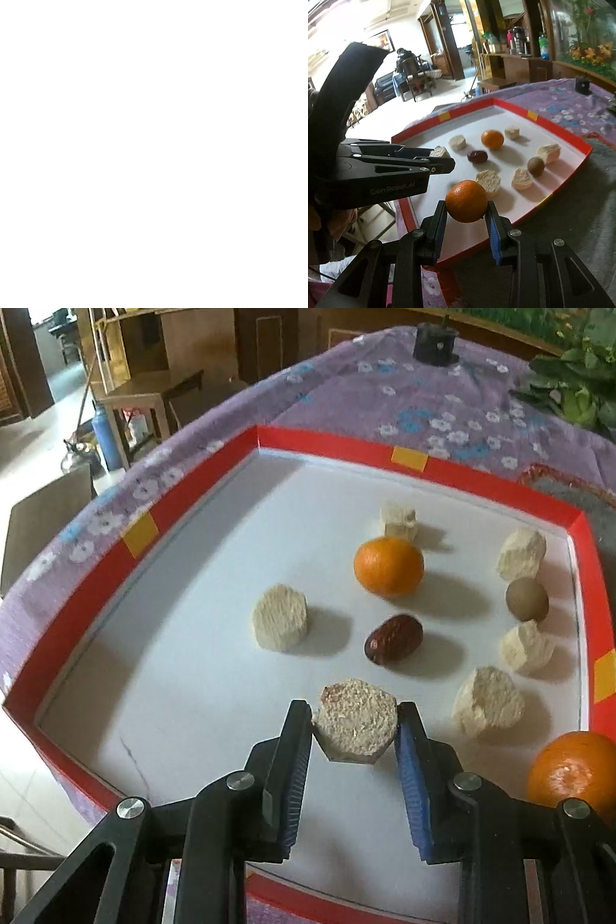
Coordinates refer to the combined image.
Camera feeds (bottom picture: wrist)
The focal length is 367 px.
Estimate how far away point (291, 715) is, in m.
0.108
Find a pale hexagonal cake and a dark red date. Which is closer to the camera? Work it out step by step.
Pale hexagonal cake: pixel (354, 726), depth ≈ 10.7 cm
Dark red date: pixel (393, 639), depth ≈ 15.5 cm
Depths: 10.7 < 15.5
Closer to the camera: pale hexagonal cake
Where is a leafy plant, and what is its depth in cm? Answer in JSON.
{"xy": [582, 391], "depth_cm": 34.0}
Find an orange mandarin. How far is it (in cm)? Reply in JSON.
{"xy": [577, 768], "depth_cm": 8.9}
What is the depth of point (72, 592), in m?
0.144
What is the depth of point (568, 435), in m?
0.365
